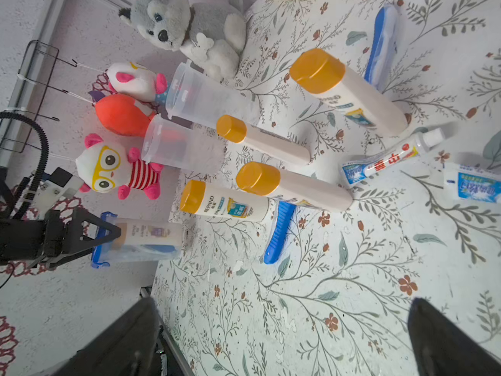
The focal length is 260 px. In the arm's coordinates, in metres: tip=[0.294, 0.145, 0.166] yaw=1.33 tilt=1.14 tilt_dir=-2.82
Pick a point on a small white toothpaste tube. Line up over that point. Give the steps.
Small white toothpaste tube: pixel (415, 146)
Going straight down, the gripper lands at: (447, 304)
Error right in the picture ≈ 0.008 m, ignoring height (the point only appears left of the landing spot because of the viewpoint)
Error up in the picture ≈ 0.112 m
Picture right, in the arm's axes = (cos(yaw), sin(yaw)) = (cos(1.33), sin(1.33)) = (0.238, 0.971)
Picture up, in the arm's axes = (-sin(yaw), cos(yaw)) = (-0.971, 0.238)
Move = error right * picture right + error up * picture up = 0.008 * (0.238, 0.971) + 0.112 * (-0.971, 0.238) = (-0.107, 0.034) m
New position = tip + move = (0.294, 0.145) + (-0.107, 0.034) = (0.187, 0.179) m
Distance to move = sqrt((-0.107)^2 + 0.034^2) = 0.112 m
Lined up before the move (within 0.02 m)? 0.112 >= 0.02, so no
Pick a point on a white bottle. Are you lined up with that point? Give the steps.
White bottle: pixel (321, 74)
Going straight down, the gripper lands at: (447, 304)
Error right in the picture ≈ -0.006 m
Error up in the picture ≈ 0.134 m
Picture right, in the arm's axes = (cos(yaw), sin(yaw)) = (cos(1.33), sin(1.33)) = (0.238, 0.971)
Picture up, in the arm's axes = (-sin(yaw), cos(yaw)) = (-0.971, 0.238)
Move = error right * picture right + error up * picture up = -0.006 * (0.238, 0.971) + 0.134 * (-0.971, 0.238) = (-0.132, 0.026) m
New position = tip + move = (0.294, 0.145) + (-0.132, 0.026) = (0.162, 0.171) m
Distance to move = sqrt((-0.132)^2 + 0.026^2) = 0.135 m
Lined up (within 0.02 m)? 0.135 >= 0.02, so no
